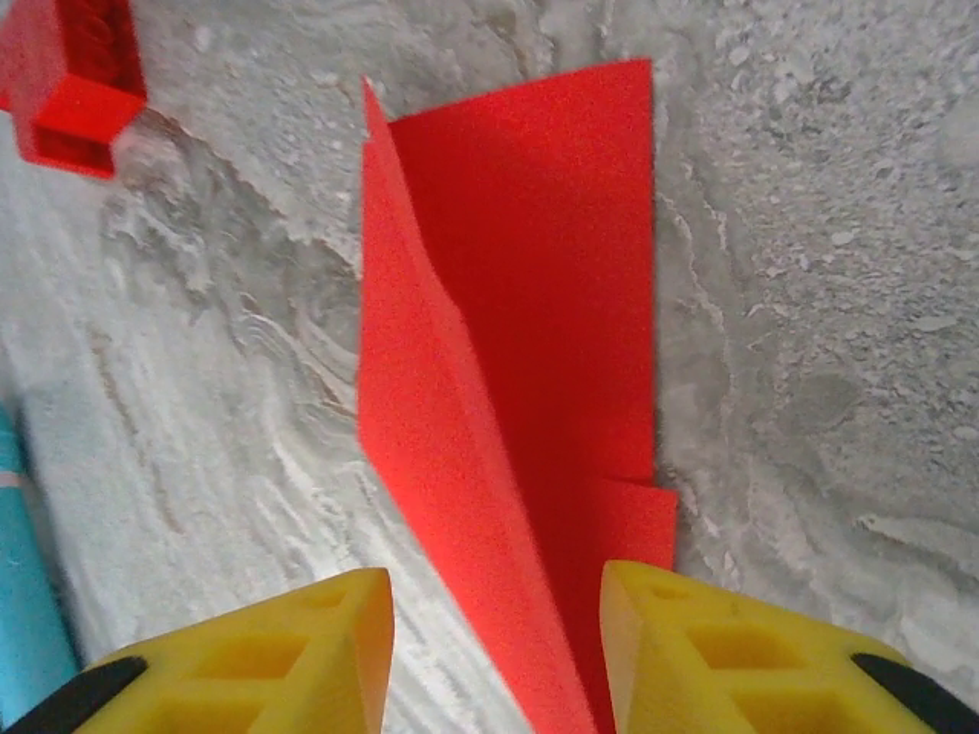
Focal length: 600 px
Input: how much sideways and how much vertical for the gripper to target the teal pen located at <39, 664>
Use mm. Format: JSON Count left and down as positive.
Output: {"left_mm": 225, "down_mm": 186}
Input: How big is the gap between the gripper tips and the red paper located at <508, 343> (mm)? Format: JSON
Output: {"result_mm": 77}
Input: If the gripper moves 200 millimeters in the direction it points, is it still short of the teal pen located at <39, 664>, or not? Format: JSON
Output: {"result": false}
